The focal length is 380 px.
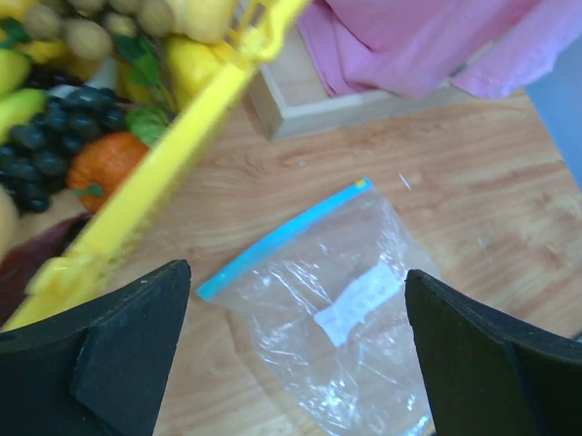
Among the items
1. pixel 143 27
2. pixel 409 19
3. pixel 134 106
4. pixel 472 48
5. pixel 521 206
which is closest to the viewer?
pixel 143 27

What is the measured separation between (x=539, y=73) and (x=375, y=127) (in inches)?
8.62

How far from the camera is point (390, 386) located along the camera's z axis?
0.43 metres

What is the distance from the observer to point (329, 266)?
17.79 inches

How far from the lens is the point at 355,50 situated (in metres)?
0.56

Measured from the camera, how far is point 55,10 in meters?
0.27

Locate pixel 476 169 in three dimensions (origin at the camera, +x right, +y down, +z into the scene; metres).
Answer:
(0.293, -0.077, 0.598)

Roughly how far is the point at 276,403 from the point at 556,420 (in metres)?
0.36

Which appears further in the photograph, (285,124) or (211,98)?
(285,124)

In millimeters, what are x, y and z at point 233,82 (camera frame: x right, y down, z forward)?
(-31, -73, 207)

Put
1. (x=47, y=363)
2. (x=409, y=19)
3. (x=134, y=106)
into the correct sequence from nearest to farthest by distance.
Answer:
1. (x=47, y=363)
2. (x=134, y=106)
3. (x=409, y=19)

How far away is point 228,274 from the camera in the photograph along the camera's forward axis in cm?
38.6

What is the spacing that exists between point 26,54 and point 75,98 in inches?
3.68

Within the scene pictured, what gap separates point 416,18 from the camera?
0.47m

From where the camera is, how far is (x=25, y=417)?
63 millimetres

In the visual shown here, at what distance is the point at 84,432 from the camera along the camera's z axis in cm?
7.9

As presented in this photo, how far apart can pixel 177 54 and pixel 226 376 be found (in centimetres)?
30.0

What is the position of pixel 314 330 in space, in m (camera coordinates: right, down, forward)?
(0.026, 0.124, 0.418)

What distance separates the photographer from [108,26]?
0.28 m

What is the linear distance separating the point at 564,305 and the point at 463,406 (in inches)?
24.04

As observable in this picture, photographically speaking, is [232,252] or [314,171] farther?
[314,171]

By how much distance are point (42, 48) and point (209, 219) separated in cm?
21.2

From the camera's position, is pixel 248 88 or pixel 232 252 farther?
pixel 248 88
